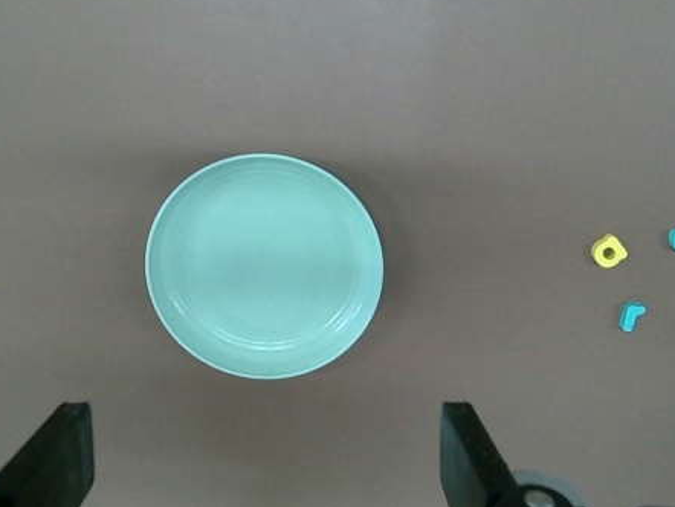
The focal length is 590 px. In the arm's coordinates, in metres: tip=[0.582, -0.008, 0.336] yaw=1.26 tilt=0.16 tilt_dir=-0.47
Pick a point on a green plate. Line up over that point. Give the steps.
Green plate: pixel (264, 268)
Where the gripper would land: (302, 169)
Offset right in the image ~ -0.035 m
Offset up in the image ~ -0.089 m
Image right, in the arm's axes = (cos(yaw), sin(yaw)) = (cos(1.26), sin(1.26)) = (0.306, 0.952)
Image up, in the arm's axes = (-sin(yaw), cos(yaw)) = (-0.952, 0.306)
Move = offset right * image right + offset up * image up = -0.035 * (0.306, 0.952) + (-0.089) * (-0.952, 0.306) = (0.074, -0.061) m
Target = tip + move = (0.582, -0.008) + (0.074, -0.061) = (0.656, -0.069) m
Length of the move = sqrt(0.074**2 + (-0.061)**2) = 0.096 m
Lined up already (within 0.02 m)? 0.096 >= 0.02, so no
